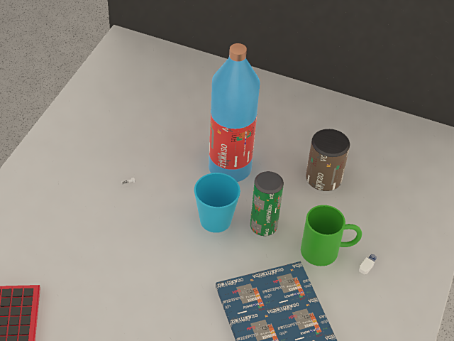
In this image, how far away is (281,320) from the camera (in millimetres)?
1464

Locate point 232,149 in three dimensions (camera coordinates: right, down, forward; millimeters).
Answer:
(10, -40, 1612)

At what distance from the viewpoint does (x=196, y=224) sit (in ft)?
5.29

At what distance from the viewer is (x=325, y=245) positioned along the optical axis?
59.52 inches

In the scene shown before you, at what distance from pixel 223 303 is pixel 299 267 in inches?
6.31

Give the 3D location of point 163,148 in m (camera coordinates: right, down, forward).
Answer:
(-0.131, -0.046, 1.740)

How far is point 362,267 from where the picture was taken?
1.55 meters

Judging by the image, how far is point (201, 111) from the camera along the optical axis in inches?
71.47

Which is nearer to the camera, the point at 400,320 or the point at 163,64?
the point at 400,320

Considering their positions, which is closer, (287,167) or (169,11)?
(287,167)

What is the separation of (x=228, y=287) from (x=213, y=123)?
30.9 cm

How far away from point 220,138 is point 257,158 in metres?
0.16

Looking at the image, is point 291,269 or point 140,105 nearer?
point 291,269

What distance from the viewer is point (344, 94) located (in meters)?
1.87

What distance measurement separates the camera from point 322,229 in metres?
1.59

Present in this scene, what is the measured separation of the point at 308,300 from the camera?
4.898ft

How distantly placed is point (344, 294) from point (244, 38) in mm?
645

